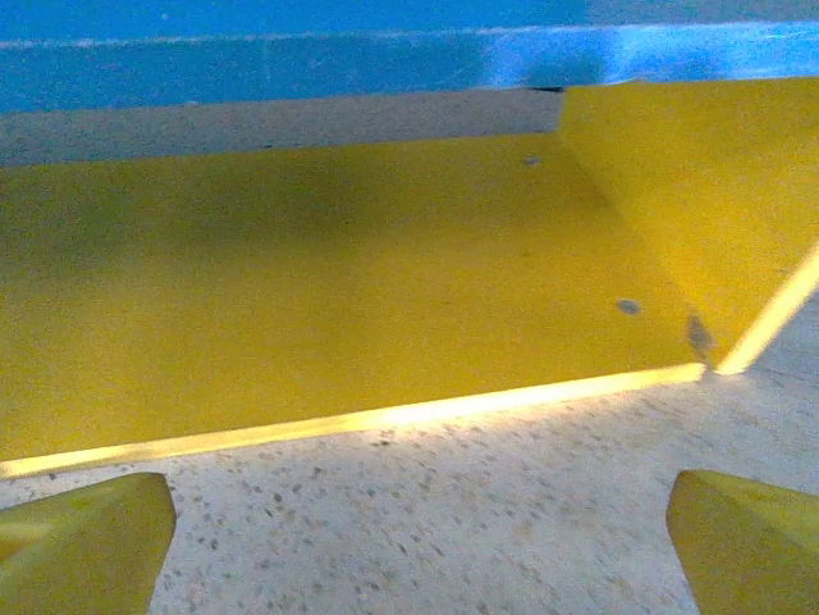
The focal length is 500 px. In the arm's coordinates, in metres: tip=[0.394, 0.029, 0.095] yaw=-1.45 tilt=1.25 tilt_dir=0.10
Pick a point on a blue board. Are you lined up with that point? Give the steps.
Blue board: at (72, 54)
Spot straight below the gripper: (404, 613)
Error right in the image ≈ -0.064 m
Error up in the image ≈ 0.052 m
Image right, in the arm's axes = (cos(yaw), sin(yaw)) = (cos(-1.45), sin(-1.45)) = (0.121, -0.993)
Image up, in the arm's axes = (-sin(yaw), cos(yaw)) = (0.993, 0.121)
Move = error right * image right + error up * image up = -0.064 * (0.121, -0.993) + 0.052 * (0.993, 0.121) = (0.044, 0.070) m
Target = tip + move = (0.394, 0.029) + (0.044, 0.070) = (0.438, 0.099) m
Length of the move = sqrt(0.044^2 + 0.070^2) = 0.083 m
Lined up (within 0.02 m)? 0.083 >= 0.02, so no
